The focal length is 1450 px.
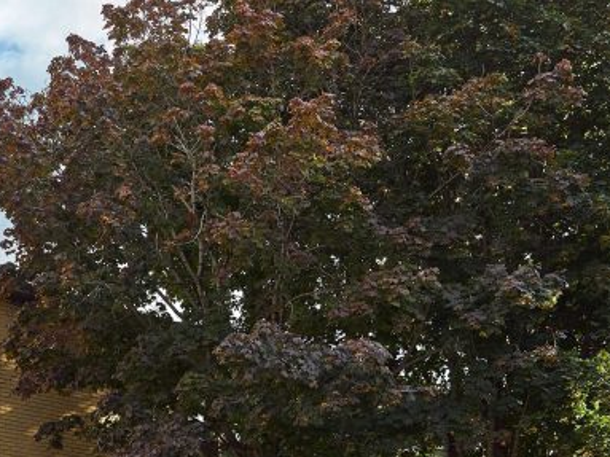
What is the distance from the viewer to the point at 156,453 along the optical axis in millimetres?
18137

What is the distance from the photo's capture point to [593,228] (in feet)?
66.8

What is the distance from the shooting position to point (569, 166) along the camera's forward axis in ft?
65.1

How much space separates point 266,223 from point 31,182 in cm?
346

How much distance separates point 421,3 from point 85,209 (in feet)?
19.9

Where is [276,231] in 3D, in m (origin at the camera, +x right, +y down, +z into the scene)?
(-0.37, 0.04, 18.65)

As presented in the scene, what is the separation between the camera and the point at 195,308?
19252 mm

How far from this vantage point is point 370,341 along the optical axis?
1791 centimetres

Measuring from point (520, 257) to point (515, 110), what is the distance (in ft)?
6.89

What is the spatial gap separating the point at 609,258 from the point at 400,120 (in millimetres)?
3838

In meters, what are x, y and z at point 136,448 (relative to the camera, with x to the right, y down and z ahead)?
(-2.17, 2.82, 18.40)

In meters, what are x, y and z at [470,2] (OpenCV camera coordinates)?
(2.30, -3.14, 20.69)

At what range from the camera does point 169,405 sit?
19.8 metres

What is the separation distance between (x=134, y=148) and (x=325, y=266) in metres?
2.95

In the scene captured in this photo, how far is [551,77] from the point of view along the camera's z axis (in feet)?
62.5

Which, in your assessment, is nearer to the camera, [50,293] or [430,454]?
[50,293]

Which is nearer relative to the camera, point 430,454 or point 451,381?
point 451,381

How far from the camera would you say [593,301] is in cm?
2063

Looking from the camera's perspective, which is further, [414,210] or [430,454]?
[430,454]

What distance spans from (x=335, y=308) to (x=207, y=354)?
193 centimetres

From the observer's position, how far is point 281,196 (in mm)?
18077
